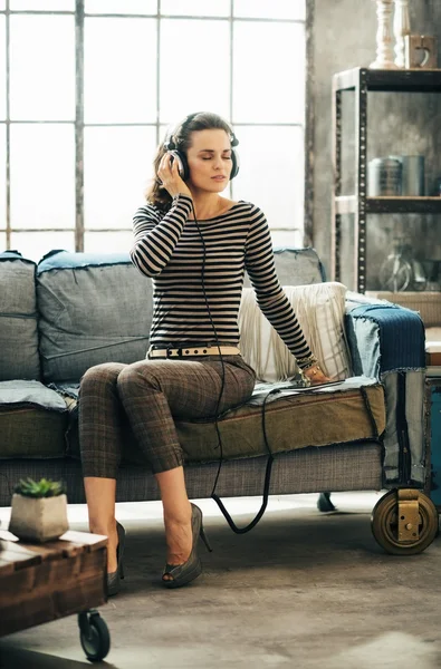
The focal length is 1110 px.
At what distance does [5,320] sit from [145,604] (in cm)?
120

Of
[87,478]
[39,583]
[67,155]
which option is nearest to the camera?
[39,583]

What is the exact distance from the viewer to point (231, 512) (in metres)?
3.96

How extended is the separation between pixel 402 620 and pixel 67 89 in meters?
2.86

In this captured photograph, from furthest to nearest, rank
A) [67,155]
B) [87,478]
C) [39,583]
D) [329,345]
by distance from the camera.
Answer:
[67,155], [329,345], [87,478], [39,583]

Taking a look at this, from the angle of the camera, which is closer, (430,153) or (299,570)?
(299,570)

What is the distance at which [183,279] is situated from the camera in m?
3.20

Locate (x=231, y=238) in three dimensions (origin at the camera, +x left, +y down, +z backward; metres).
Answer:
(-0.03, -0.28, -3.24)

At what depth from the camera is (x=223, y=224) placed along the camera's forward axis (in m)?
3.25

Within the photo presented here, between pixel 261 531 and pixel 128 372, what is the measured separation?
985 millimetres

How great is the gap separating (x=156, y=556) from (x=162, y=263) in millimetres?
894

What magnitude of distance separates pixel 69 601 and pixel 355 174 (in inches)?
105

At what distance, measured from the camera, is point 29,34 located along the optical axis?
4.66 metres

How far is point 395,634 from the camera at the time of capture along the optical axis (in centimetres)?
263

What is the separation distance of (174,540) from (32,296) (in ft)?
3.74

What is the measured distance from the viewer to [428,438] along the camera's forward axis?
11.3 feet

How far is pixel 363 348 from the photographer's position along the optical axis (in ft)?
11.4

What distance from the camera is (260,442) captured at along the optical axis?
3150mm

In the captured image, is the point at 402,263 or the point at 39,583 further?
the point at 402,263

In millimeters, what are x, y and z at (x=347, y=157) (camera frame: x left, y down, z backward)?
(-557, -774, -4852)

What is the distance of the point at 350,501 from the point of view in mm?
4086

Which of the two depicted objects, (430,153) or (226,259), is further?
(430,153)

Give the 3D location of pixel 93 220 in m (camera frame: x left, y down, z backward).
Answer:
(0.55, -0.49, -4.79)
